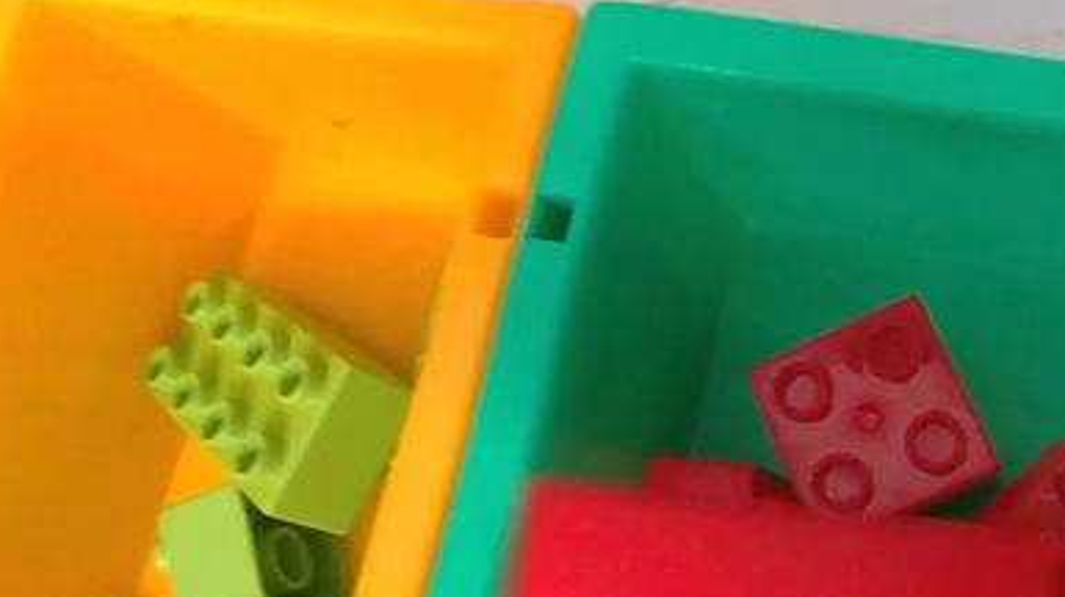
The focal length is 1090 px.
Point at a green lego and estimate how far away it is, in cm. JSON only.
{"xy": [294, 410], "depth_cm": 20.6}
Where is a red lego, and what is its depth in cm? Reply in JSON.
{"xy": [881, 435], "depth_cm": 17.3}
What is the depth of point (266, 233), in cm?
26.2
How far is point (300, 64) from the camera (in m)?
0.198
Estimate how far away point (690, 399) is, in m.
0.211
